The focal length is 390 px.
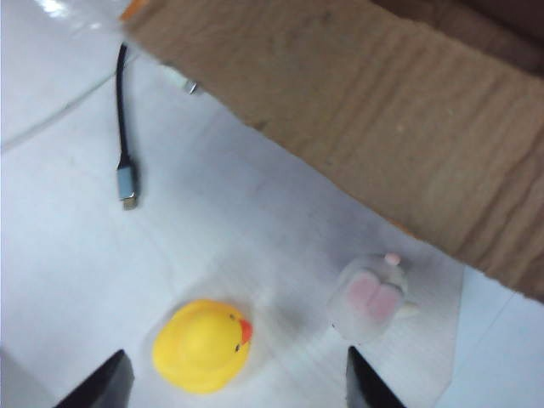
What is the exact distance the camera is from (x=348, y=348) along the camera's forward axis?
0.213 m

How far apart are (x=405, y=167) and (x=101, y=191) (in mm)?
209

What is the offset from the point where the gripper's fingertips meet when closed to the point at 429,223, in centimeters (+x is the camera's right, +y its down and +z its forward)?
(5.7, -3.0, 2.7)

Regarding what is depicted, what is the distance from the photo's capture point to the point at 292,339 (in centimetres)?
21.9

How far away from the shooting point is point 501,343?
8.30 inches

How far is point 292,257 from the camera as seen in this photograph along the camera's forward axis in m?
0.235

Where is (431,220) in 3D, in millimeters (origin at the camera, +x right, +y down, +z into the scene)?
(49, 6, 122)

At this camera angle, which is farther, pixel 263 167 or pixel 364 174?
pixel 263 167

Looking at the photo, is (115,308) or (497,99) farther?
(115,308)

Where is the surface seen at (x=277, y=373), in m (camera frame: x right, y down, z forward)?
(0.000, 0.094, 0.214)

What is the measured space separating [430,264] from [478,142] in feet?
0.416

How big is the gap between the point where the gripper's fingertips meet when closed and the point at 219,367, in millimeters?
106

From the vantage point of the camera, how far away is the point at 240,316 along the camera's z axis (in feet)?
0.691

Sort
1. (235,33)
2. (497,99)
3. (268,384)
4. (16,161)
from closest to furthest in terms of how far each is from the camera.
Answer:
1. (497,99)
2. (235,33)
3. (268,384)
4. (16,161)

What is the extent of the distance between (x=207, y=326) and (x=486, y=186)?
5.23 inches

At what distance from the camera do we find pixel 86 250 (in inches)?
9.70

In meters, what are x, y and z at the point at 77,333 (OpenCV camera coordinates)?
(-0.117, 0.077, 0.229)

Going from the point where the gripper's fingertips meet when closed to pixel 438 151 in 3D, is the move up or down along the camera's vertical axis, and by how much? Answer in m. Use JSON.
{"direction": "up", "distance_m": 0.053}

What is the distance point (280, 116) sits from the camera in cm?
13.7

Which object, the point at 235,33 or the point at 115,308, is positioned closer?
the point at 235,33

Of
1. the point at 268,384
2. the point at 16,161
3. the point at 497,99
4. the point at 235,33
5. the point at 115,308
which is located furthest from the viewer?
the point at 16,161

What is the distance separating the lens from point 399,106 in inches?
4.92

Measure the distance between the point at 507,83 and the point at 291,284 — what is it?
0.154m

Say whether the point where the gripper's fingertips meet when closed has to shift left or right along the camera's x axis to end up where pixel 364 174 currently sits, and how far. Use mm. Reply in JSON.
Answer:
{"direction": "right", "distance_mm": 38}

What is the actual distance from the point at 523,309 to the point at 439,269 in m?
0.048

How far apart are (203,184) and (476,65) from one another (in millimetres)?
178

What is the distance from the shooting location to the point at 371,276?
0.163 meters
